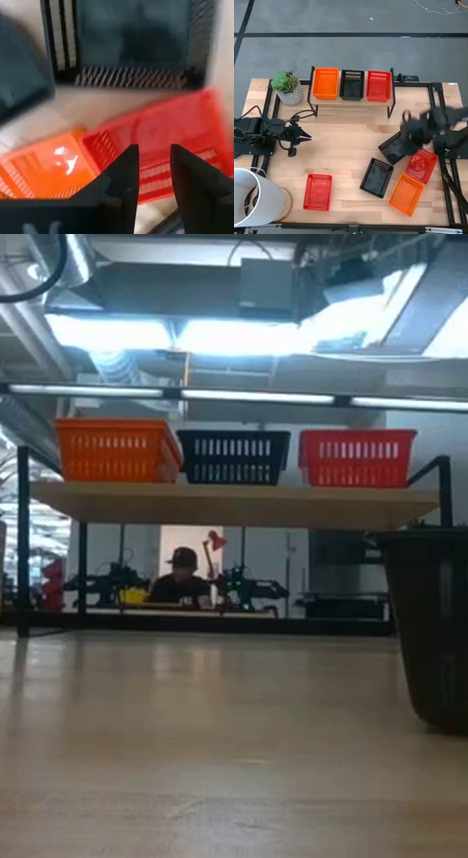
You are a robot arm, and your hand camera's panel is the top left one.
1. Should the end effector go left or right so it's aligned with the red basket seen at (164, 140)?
right
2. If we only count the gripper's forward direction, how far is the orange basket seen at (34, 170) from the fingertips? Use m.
about 0.174 m
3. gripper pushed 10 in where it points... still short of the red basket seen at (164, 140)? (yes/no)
no
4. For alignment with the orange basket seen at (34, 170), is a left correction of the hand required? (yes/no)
yes
